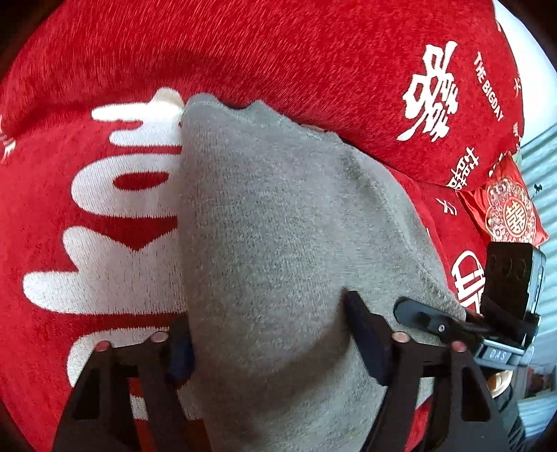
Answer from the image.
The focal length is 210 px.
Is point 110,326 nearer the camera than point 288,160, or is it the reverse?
point 110,326

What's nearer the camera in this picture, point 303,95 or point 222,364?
point 222,364

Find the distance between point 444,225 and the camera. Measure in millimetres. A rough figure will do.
around 399 millimeters

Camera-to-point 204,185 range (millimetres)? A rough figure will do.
around 113 millimeters

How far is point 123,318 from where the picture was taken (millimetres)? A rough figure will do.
around 91 millimeters

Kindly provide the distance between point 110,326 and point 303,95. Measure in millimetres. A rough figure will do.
around 234 millimeters

